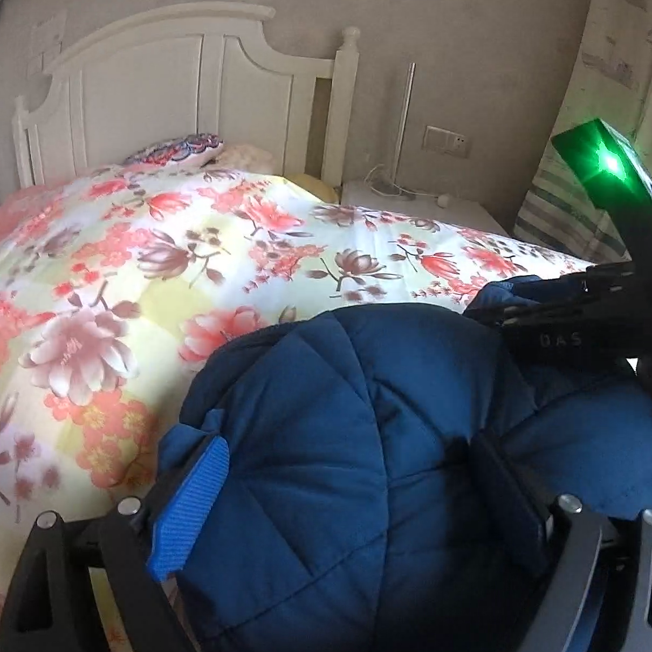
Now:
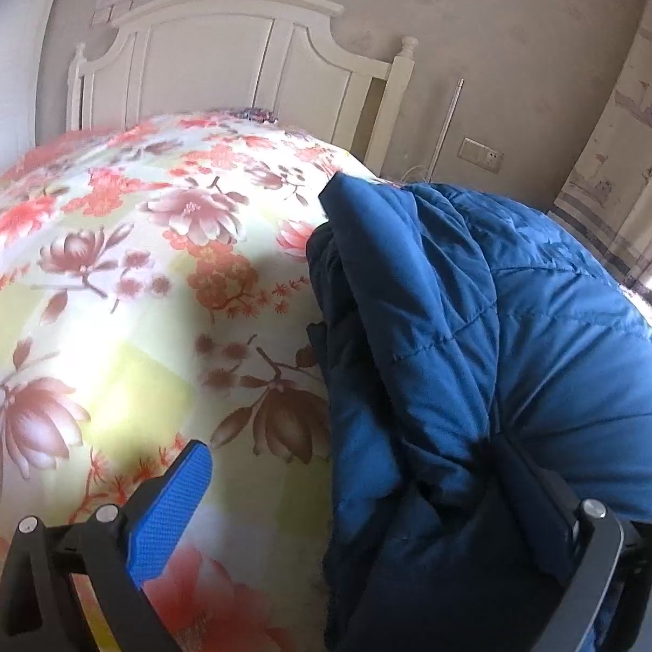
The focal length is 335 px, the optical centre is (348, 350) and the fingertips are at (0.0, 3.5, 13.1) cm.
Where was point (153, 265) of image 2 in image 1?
[40, 452]
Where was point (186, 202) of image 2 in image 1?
[67, 340]
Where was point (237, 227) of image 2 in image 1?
[125, 359]
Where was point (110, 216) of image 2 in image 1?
[0, 378]
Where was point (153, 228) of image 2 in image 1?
[35, 395]
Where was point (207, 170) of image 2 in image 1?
[95, 275]
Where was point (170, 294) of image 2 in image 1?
[62, 486]
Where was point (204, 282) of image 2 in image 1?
[95, 457]
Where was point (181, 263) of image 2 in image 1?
[67, 440]
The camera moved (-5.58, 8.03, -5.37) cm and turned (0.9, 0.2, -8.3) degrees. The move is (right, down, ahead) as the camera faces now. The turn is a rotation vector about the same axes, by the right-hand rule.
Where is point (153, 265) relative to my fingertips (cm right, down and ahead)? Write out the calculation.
In image 1: (40, 452)
Lens distortion: too large to triangulate
Estimated depth ≈ 16.6 cm
Right of the camera ≈ -11.3 cm
Down from the camera ≈ -4.9 cm
From the fingertips = (right, down, depth) - fingertips = (-11.3, -4.9, 16.6) - (0.0, 3.5, 13.1) = (-11.3, -8.4, 3.5) cm
Would closing now pinch that exact spot? no
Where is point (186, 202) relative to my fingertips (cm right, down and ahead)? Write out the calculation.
In image 1: (67, 340)
Lens distortion: too large to triangulate
Estimated depth ≈ 21.0 cm
Right of the camera ≈ -12.0 cm
Down from the camera ≈ -11.0 cm
From the fingertips = (right, down, depth) - fingertips = (-12.0, -11.0, 21.0) - (0.0, 3.5, 13.1) = (-12.0, -14.5, 7.9) cm
Would closing now pinch that exact spot? no
